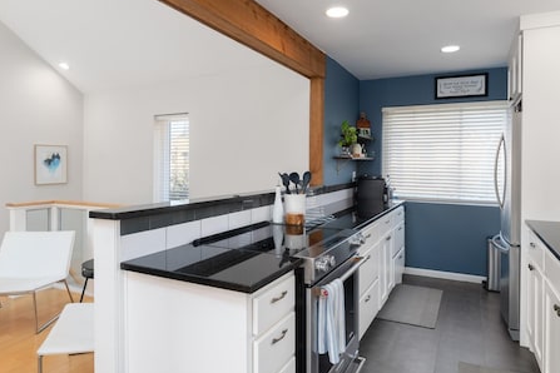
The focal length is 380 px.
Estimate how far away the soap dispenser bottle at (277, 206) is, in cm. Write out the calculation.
Endpoints: (277, 185), (277, 223)
Real span ≈ 25.9 cm
Span in pixels = 223 - 185 = 38 px
Depth = focal length * real span / span in pixels = 380 * 25.9 / 38 = 259.0 cm
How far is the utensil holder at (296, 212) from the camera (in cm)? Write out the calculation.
Endpoints: (295, 192), (295, 227)
Real span ≈ 23.1 cm
Span in pixels = 227 - 192 = 35 px
Depth = focal length * real span / span in pixels = 380 * 23.1 / 35 = 250.8 cm
